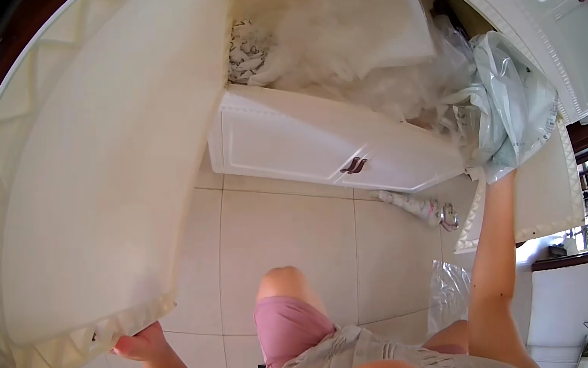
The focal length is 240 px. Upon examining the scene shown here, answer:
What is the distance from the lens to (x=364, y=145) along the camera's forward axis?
60.4 cm

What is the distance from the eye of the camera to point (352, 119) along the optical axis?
1.631 ft

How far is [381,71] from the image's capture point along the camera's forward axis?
15.01 inches

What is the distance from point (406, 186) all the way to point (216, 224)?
0.743m

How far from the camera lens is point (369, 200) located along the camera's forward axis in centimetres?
90.1

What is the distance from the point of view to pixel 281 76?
16.47 inches

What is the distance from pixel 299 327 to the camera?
15.73 inches

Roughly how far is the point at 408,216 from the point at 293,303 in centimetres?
73.9

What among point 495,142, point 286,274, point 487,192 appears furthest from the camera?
point 286,274

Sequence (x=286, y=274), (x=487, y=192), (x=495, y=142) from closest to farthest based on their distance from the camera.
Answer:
1. (x=495, y=142)
2. (x=487, y=192)
3. (x=286, y=274)

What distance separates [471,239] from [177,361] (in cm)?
59.8

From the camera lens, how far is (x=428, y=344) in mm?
510

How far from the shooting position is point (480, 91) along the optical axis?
27.8 centimetres

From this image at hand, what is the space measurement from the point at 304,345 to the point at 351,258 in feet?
1.589

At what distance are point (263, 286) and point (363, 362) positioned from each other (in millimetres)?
248

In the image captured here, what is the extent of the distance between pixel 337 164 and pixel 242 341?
0.676 meters

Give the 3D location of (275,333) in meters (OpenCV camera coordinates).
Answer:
(-0.044, 0.294, 0.400)

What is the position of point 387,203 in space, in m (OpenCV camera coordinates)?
(0.383, 0.077, 0.910)

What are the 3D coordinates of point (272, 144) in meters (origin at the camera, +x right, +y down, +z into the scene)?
(-0.059, -0.105, 0.617)

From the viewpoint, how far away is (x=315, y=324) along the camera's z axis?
41.3 cm

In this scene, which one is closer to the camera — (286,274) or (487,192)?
(487,192)
